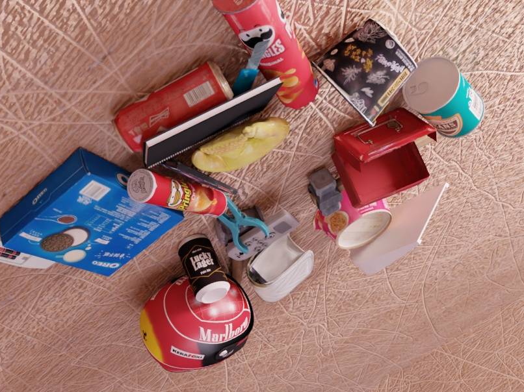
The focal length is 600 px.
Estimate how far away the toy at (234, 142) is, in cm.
95.4
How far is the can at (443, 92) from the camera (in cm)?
107.1
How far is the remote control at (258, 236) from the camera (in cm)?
118.3
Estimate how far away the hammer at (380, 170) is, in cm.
121.6
